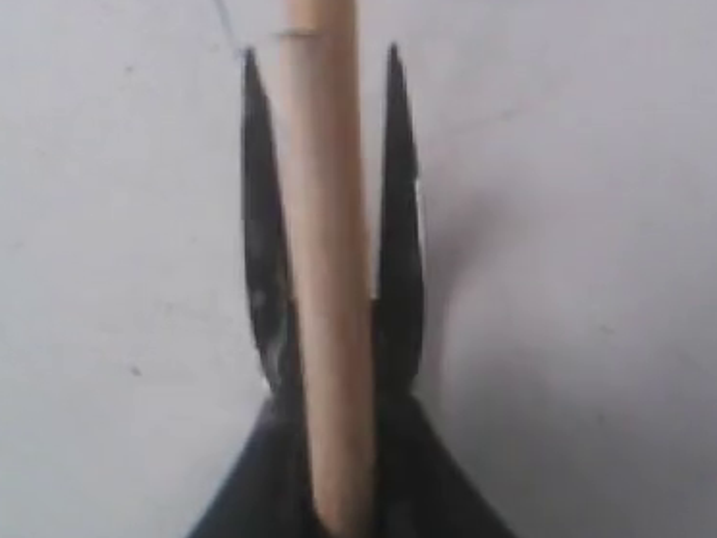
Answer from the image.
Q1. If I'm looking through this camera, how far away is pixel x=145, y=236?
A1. 13.2 cm

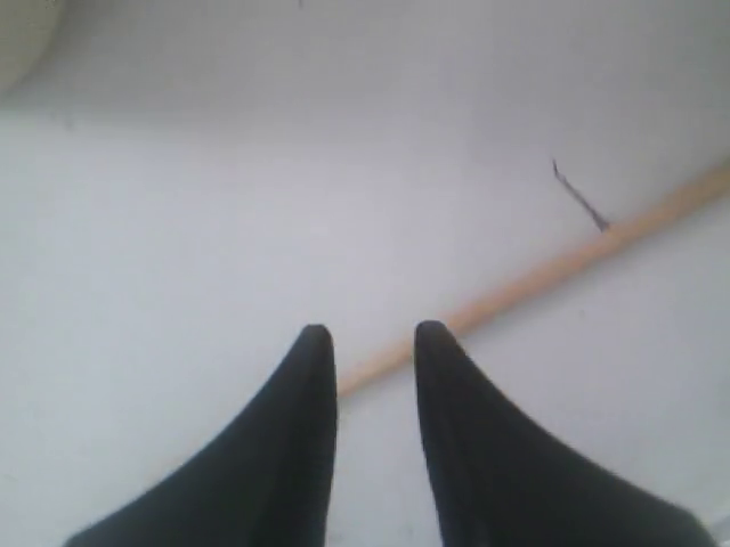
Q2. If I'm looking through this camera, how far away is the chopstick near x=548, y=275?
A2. 19.2 cm

